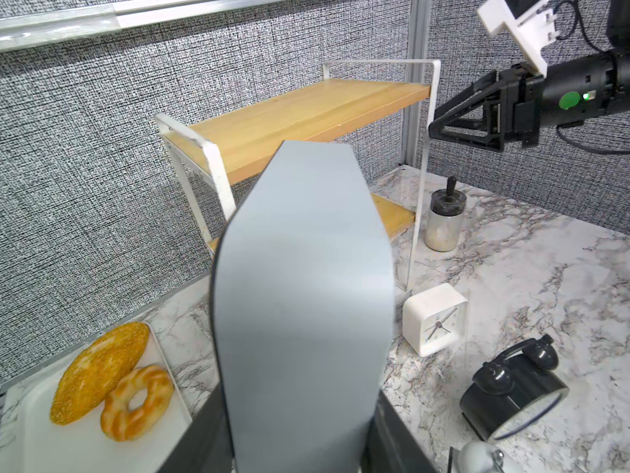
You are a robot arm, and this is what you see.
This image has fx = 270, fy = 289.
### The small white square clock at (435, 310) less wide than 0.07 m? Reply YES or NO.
NO

